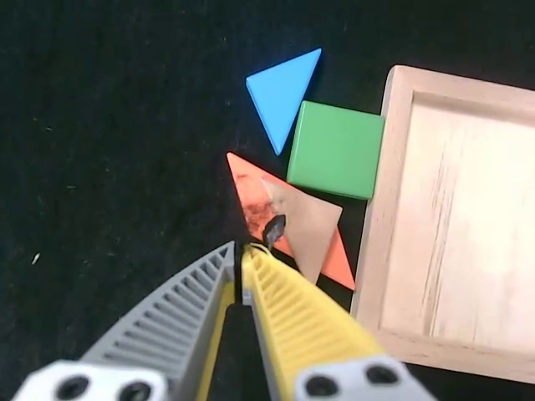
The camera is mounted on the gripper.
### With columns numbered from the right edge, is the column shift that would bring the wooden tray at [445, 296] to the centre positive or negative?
positive

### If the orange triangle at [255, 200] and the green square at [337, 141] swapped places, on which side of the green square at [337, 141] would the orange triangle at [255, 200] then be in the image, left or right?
right

